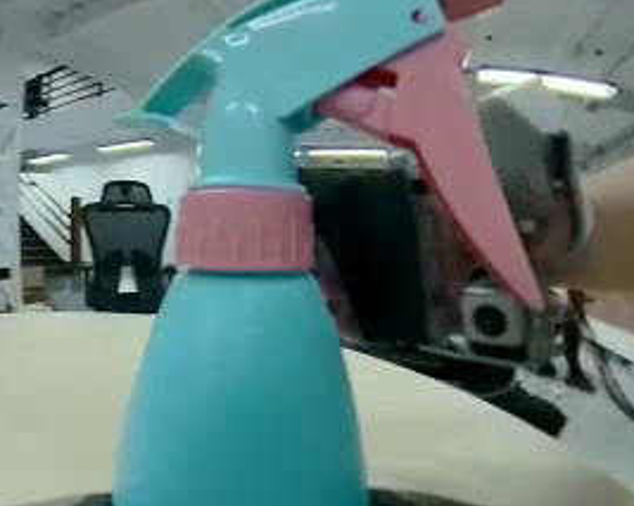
Measured in 3D, the distance from the point at (13, 300) to the point at (5, 48) is 2.06 m.
The distance between the lens and the point at (13, 300) is 1.92 m.
As the crow flies, the point at (77, 8) to the point at (74, 17) is 0.09 m.
The point at (5, 48) sits 2.06 m from the camera.
The distance between the lens and the point at (74, 17) is 2.37 m.
Comparing the point at (74, 43) and the point at (153, 243), the more distant object is the point at (74, 43).
The distance from the camera to the point at (43, 39) is 2.38 m.
Seen from the camera, the point at (77, 8) lies at a depth of 2.36 m.
